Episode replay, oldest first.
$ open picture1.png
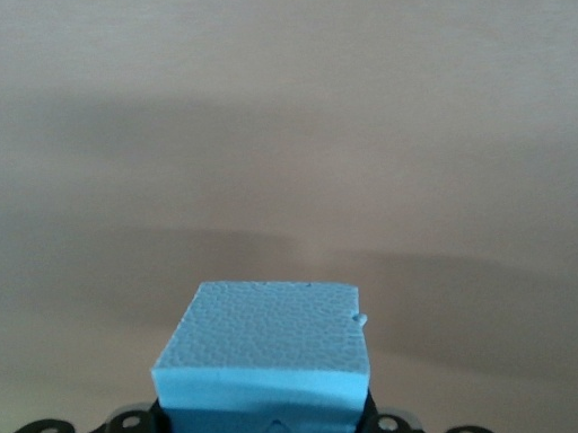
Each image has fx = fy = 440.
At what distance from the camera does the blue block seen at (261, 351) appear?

120 mm, roughly.

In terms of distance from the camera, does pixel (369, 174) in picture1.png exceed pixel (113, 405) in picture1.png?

No

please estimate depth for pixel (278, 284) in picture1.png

Pixel (278, 284) in picture1.png sits about 163 mm away.

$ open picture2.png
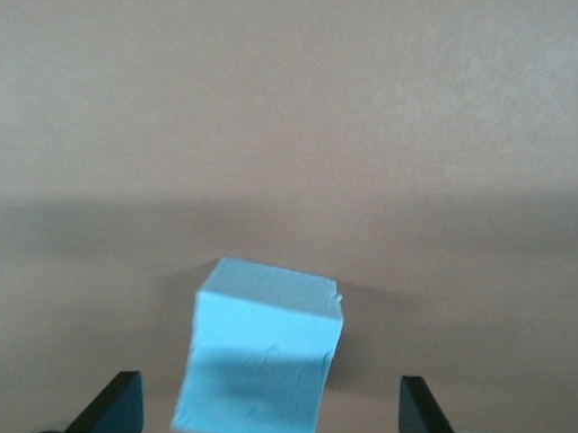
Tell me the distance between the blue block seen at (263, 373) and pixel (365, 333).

Roughly 73 mm.

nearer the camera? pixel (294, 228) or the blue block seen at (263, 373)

It's the blue block seen at (263, 373).

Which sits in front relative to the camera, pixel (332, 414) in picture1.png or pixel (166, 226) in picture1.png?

Pixel (332, 414) in picture1.png is closer.

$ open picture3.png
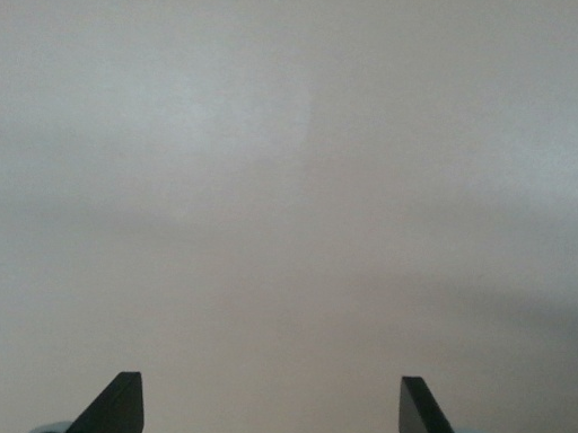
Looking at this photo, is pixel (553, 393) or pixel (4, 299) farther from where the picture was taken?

Pixel (4, 299) sits farther back.

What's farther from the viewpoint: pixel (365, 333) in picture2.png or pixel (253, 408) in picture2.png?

pixel (365, 333) in picture2.png

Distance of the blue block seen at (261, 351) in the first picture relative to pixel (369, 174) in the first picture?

Somewhere around 132 mm.

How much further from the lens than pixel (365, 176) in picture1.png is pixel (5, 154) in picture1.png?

About 38 mm.

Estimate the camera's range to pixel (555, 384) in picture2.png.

Roughly 221 mm from the viewpoint.

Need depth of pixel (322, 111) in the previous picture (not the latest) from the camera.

It's 210 mm away.

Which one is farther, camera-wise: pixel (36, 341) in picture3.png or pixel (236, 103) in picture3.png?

Pixel (36, 341) in picture3.png, by depth.

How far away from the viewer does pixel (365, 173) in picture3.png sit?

501 mm.

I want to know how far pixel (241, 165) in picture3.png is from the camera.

Around 522 mm.

